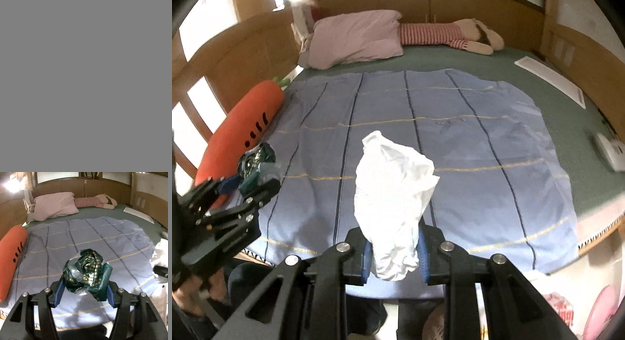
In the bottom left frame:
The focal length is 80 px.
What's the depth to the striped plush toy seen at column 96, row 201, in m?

0.894 metres

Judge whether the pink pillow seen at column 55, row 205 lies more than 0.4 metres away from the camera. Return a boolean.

true

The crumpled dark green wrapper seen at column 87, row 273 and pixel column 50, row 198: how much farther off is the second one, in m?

0.594 metres

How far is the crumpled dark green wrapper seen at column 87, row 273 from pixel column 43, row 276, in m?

0.258 metres

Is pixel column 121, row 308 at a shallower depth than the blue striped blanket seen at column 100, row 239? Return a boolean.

true

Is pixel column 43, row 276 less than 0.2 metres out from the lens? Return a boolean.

false

